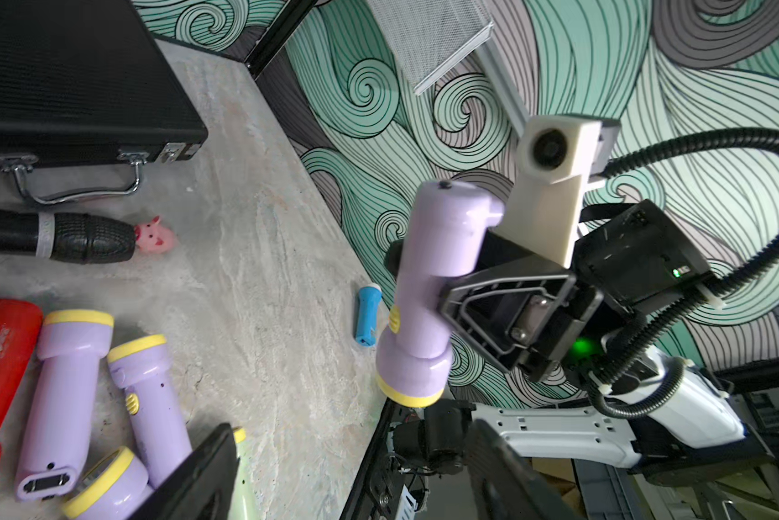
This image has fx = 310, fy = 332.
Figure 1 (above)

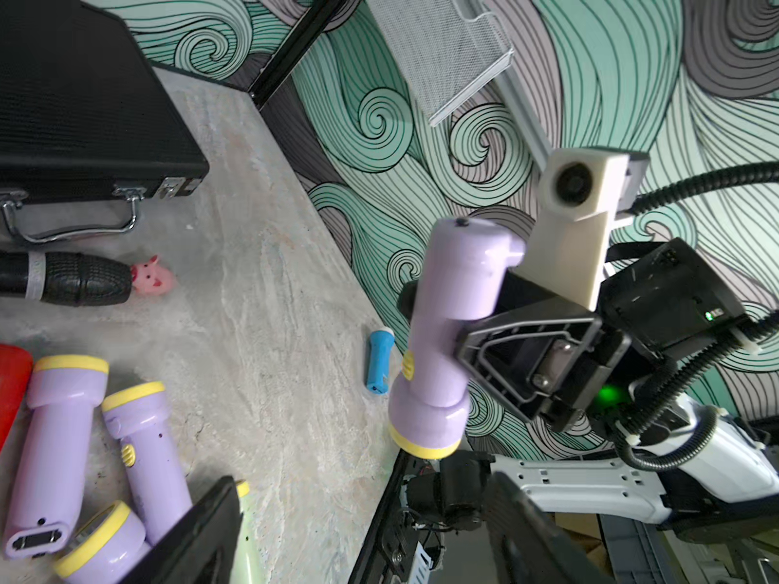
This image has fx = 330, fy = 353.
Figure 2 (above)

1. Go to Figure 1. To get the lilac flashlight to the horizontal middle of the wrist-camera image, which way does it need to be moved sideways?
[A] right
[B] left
A
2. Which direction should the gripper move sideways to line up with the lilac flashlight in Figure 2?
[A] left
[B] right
A
